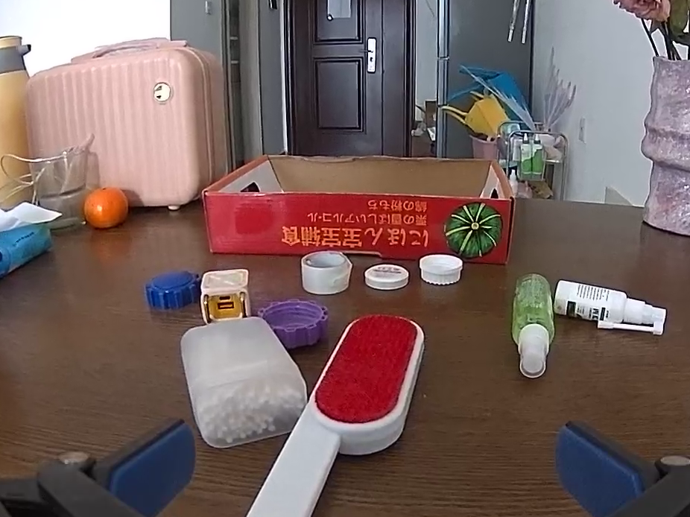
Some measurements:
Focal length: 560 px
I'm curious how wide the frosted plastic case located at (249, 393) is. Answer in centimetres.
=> Roughly 6.5 centimetres.
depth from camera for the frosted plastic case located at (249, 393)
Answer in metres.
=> Somewhere near 0.304 metres.
